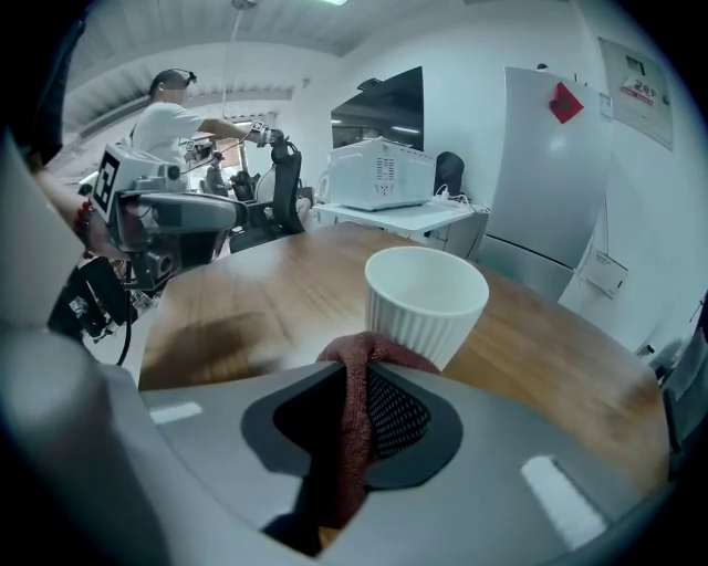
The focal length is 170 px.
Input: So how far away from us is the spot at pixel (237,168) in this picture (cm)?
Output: 327
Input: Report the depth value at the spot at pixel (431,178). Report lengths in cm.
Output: 68
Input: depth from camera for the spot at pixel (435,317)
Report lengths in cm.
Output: 8
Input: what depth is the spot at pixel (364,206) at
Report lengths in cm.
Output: 61
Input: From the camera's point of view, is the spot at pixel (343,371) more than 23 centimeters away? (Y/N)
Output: N
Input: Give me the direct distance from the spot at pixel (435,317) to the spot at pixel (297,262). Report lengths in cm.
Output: 32
